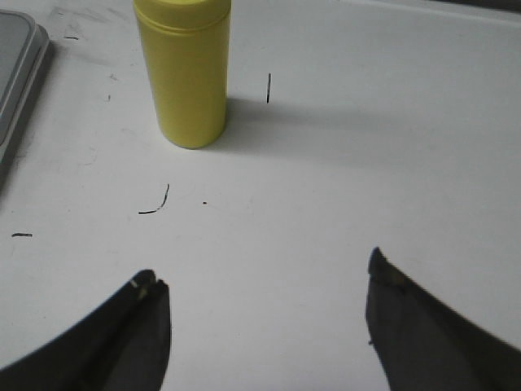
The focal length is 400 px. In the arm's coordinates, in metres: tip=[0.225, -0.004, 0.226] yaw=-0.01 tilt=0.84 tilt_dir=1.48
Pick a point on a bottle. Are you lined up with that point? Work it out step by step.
Bottle: pixel (185, 32)
Going straight down, the gripper lands at: (243, 359)
Offset right in the picture ≈ -0.043 m
Offset up in the picture ≈ 0.177 m
Picture right, in the arm's axes = (cos(yaw), sin(yaw)) = (cos(-0.01), sin(-0.01)) = (1.000, -0.010)
Picture up, in the arm's axes = (-sin(yaw), cos(yaw)) = (0.010, 1.000)
Move = offset right × picture right + offset up × picture up = -0.043 × (1.000, -0.010) + 0.177 × (0.010, 1.000) = (-0.041, 0.177) m
Goal = tip + move = (0.225, -0.004) + (-0.041, 0.177) = (0.184, 0.173) m
Distance to move = √((-0.041)² + 0.177²) = 0.182 m
Lined up (within 0.02 m)? 0.182 ≥ 0.02, so no
